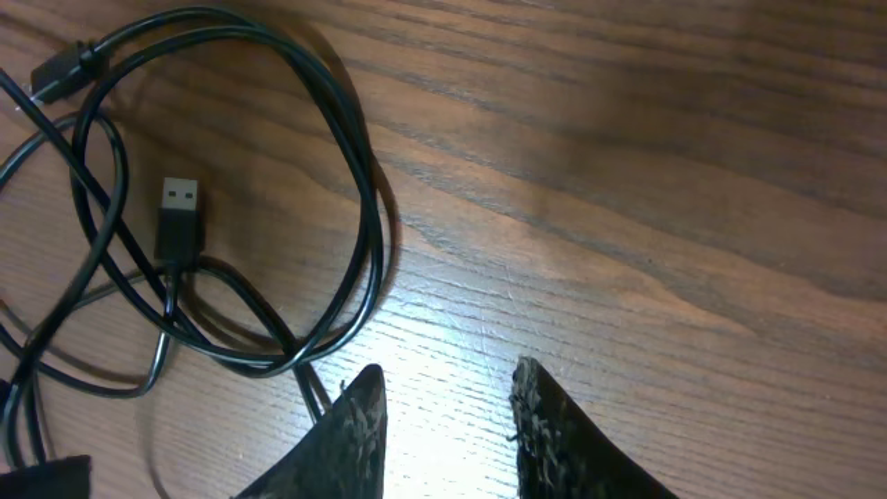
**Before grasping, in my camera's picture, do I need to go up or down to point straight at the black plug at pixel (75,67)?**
up

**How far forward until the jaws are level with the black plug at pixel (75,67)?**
4.8 inches

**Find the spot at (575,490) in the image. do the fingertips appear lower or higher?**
higher

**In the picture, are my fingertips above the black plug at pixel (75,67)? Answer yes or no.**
no

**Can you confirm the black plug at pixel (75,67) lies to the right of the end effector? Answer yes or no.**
no

